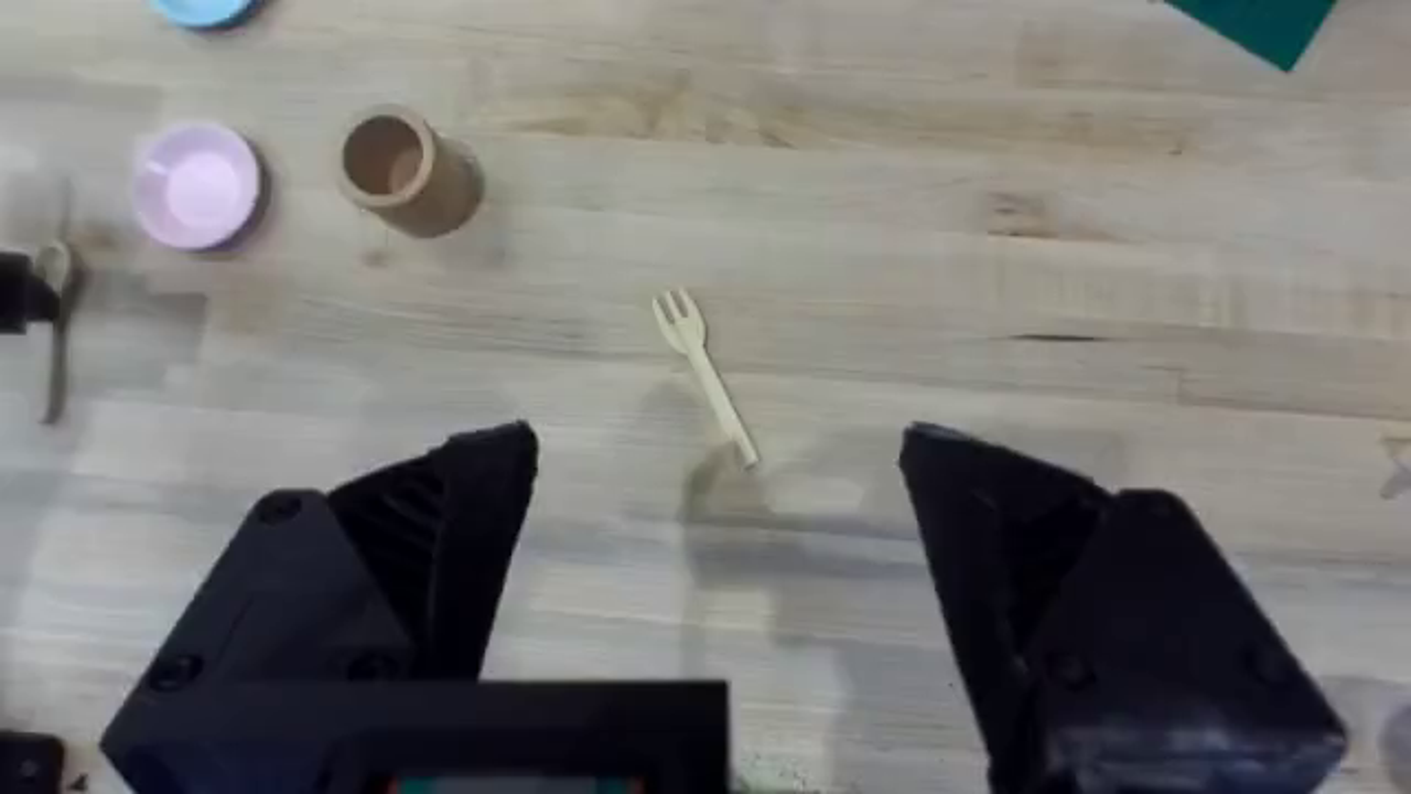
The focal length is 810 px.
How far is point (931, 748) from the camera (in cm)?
44.4
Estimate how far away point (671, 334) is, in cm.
46.9
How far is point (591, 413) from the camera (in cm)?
47.1
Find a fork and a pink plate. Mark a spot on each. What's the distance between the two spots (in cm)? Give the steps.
Fork: pixel (673, 307), depth ≈ 47.2 cm
Pink plate: pixel (199, 168), depth ≈ 49.3 cm
Gap in the image plane ≈ 30.4 cm
Depth gap = 49.3 − 47.2 = 2.1 cm
Straight-line distance = √(gap in the image plane² + depth gap²) = √(30.4² + 2.1²) = 30.5 cm
